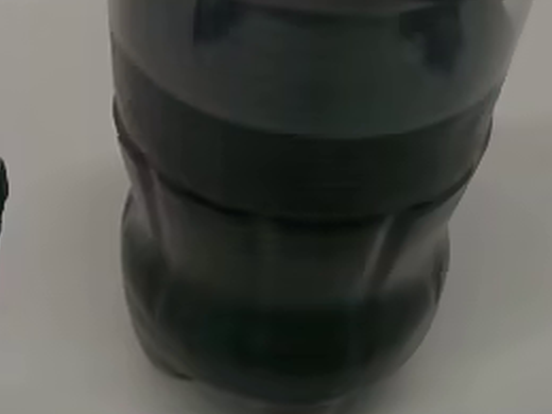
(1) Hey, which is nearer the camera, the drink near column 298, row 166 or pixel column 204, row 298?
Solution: drink near column 298, row 166
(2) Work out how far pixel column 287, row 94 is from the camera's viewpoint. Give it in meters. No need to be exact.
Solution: 0.11
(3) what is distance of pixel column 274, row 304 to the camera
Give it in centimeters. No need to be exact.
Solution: 14
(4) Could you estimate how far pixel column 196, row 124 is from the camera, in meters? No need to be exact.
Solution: 0.12
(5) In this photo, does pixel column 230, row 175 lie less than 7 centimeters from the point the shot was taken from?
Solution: no
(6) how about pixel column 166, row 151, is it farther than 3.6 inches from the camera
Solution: yes
